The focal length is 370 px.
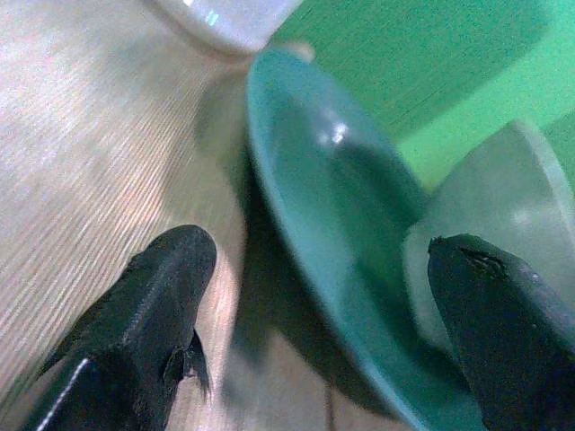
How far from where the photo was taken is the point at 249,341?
12.3cm

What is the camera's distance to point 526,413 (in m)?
0.063

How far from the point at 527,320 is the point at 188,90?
0.516 feet

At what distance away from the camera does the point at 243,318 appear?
0.412 feet

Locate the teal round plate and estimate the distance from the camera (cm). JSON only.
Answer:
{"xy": [332, 206], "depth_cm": 21.3}

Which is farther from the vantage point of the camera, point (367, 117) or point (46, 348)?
point (367, 117)

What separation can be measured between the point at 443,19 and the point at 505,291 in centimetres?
29.9

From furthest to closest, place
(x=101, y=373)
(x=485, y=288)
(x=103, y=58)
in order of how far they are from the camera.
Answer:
(x=103, y=58), (x=485, y=288), (x=101, y=373)

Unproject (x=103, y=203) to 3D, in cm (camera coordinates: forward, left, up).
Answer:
(10.8, 5.6, 0.3)

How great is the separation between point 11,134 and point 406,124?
33.3 centimetres

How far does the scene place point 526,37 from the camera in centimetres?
31.1

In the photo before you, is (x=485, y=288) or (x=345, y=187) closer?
(x=485, y=288)

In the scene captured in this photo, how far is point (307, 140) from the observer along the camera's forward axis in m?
0.229

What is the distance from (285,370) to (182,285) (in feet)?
0.225

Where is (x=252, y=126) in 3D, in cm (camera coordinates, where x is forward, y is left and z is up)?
(13.1, 1.4, 3.2)

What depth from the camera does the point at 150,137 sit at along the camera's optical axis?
0.136 meters

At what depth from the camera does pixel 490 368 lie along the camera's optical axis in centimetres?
7.4

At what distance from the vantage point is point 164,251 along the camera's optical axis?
0.265 ft
